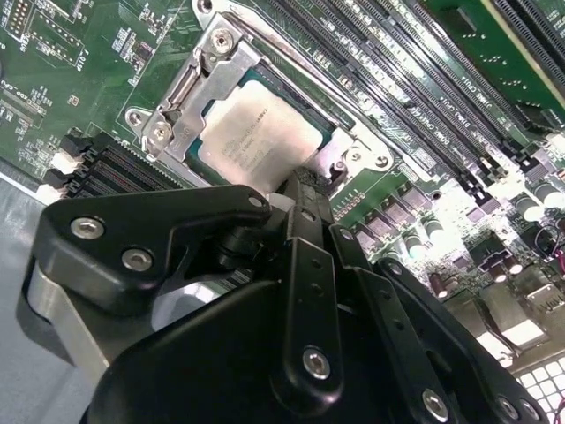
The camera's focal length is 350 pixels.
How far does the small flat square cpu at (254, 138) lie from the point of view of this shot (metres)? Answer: About 0.145 metres.
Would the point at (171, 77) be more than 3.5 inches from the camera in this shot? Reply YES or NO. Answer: YES.
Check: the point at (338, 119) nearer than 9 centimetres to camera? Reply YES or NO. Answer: NO.
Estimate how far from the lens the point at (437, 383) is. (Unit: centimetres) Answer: About 7.1 centimetres.
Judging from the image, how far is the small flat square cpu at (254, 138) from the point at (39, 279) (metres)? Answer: About 0.095 metres.
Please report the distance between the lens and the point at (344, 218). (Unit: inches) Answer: About 6.8 inches.
